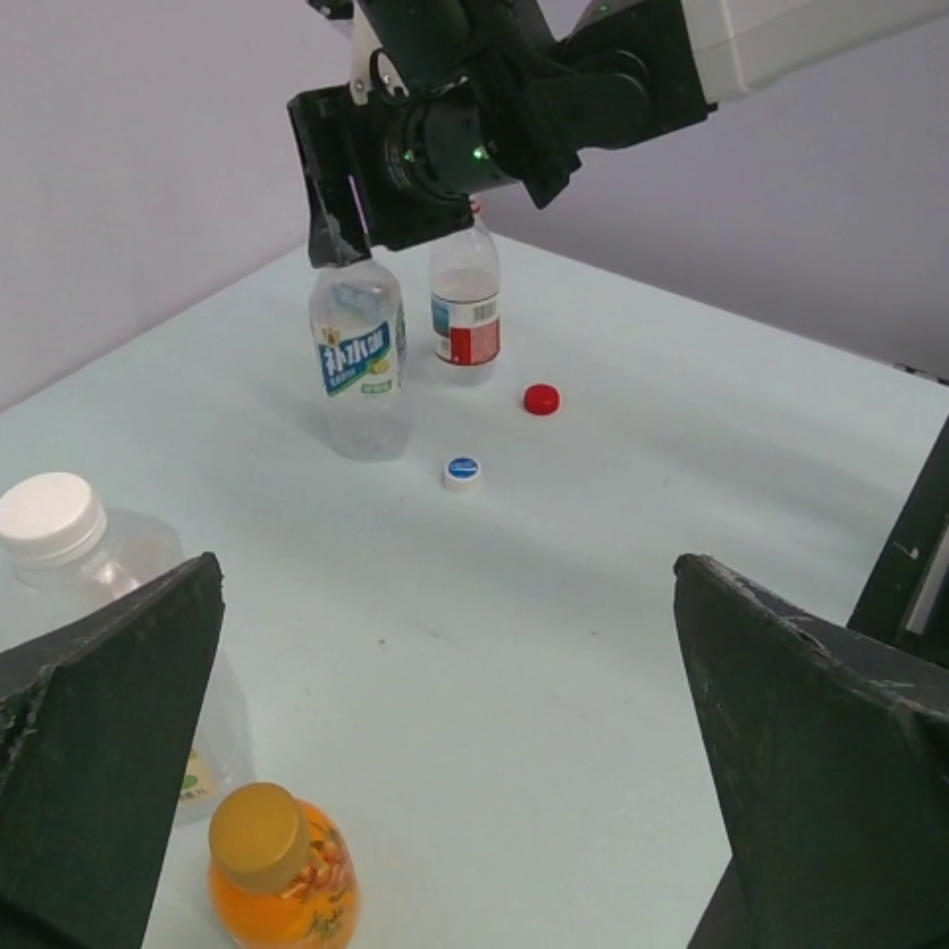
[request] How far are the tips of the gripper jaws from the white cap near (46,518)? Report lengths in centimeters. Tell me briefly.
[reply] I estimate 22.4 centimetres.
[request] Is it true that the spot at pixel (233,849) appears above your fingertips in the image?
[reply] No.
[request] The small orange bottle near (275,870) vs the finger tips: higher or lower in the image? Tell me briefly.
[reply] The small orange bottle near (275,870) is lower in the image.
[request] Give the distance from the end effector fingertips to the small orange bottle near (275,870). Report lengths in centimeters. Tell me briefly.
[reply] It measures 23.2 centimetres.
